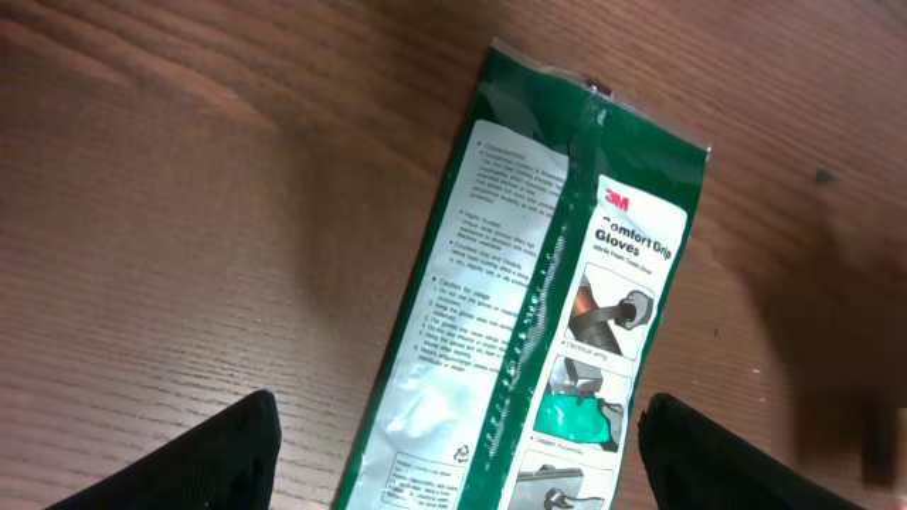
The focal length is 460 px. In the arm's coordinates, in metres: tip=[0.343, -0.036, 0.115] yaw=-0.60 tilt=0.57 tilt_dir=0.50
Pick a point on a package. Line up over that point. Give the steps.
Package: pixel (496, 424)
Spot straight below the gripper: (379, 340)
Gap right in the picture ≈ 0.055 m
Gap up in the picture ≈ -0.039 m
Picture right, in the arm's axes = (cos(yaw), sin(yaw)) = (cos(-0.60), sin(-0.60)) = (0.825, -0.565)
Picture up, in the arm's axes = (-sin(yaw), cos(yaw)) = (0.565, 0.825)
Move = gap right * picture right + gap up * picture up = 0.055 * (0.825, -0.565) + (-0.039) * (0.565, 0.825) = (0.023, -0.063) m
Target = tip + move = (0.343, -0.036) + (0.023, -0.063) = (0.366, -0.099) m
Length of the move = sqrt(0.023^2 + (-0.063)^2) = 0.067 m
Lined up to begin with (within 0.02 m)? 0.067 >= 0.02, so no
